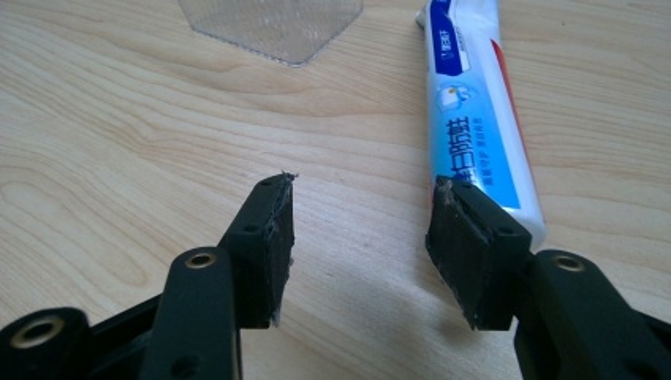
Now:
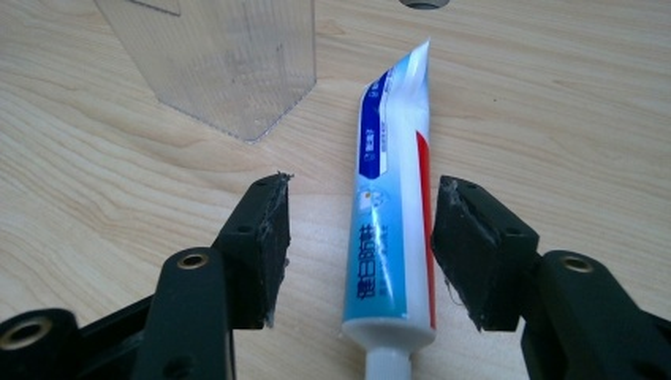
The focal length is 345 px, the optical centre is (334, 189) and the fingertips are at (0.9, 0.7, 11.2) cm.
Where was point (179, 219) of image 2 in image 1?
[224, 139]
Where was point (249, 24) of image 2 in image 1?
out of view
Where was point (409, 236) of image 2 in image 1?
[505, 129]
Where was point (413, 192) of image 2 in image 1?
[500, 91]
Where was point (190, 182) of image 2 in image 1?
[233, 104]
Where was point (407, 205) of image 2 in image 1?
[496, 100]
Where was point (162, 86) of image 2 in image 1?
[195, 15]
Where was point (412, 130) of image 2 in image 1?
[486, 38]
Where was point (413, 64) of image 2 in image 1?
out of view
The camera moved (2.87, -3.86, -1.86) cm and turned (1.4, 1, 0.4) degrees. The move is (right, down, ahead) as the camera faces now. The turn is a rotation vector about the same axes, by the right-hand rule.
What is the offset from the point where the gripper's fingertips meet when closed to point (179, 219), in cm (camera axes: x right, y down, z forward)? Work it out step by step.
In image 1: (224, 139)
Lens distortion: small
Without the rotation = (224, 139) rotated by (-1.4, -1, -0.4) degrees = (217, 148)
Shift in y = 148 - 219 = -71 px
Pixels from centre = 148 - 189 = -41 px
Depth = (focal length · move down - pixels from centre · move ahead) / shift = (345 · (-3.86) - (-41) · (-1.86)) / (-71) = (-1331.7 - 76.26) / (-71) = -1407.96 / (-71) = 19.8 cm
Right of the camera = (x - centre x) · depth / focal length = (179 - 334) · 19.8 / 345 = -8.9 cm
Down from the camera = (y - centre y) · depth / focal length = (219 - 189) · 19.8 / 345 = 1.7 cm
From the fingertips = (right, down, depth) - fingertips = (-8.9, 1.7, 19.8) - (0.9, 0.7, 11.2) = (-9.8, 1.0, 8.6) cm
Would closing now pinch that exact spot? no
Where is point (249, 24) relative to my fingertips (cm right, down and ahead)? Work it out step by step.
In image 1: out of view, so can't triangulate
Estimated depth ≈ 17.5 cm
Right of the camera = (x - centre x) · depth / focal length = (249 - 334) · 17.5 / 345 = -4.3 cm
Down from the camera = (y - centre y) · depth / focal length = (24 - 189) · 17.5 / 345 = -8.4 cm
From the fingertips = (right, down, depth) - fingertips = (-4.3, -8.4, 17.5) - (0.9, 0.7, 11.2) = (-5.2, -9.1, 6.3) cm
Would closing now pinch that exact spot? no
